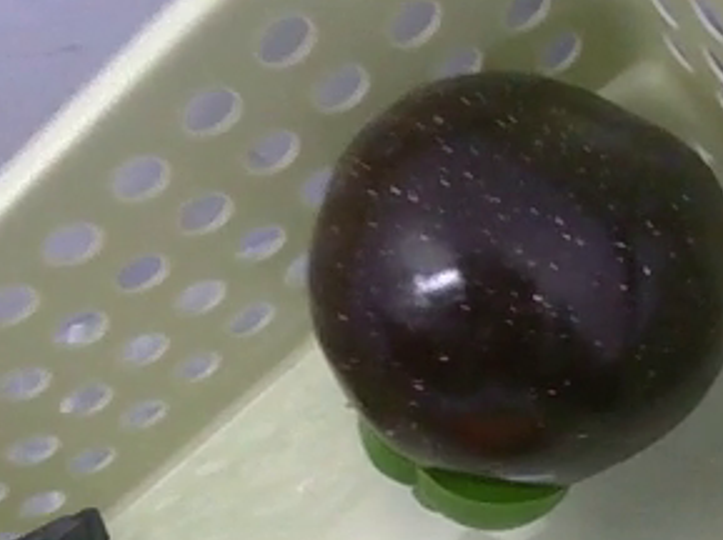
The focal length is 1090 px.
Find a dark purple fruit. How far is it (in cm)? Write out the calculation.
Position in the image: (524, 261)
Opposite edges: (493, 475), (556, 80)
Size in the image = √((556 − 493)² + (475 − 80)²) = 400 px
Real size ≈ 5.7 cm
Depth = focal length × real size / size in the image = 1090 × 5.7 / 400 = 15.5 cm
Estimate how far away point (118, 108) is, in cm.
14.6
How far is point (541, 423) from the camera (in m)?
0.15
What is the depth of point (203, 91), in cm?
15.0
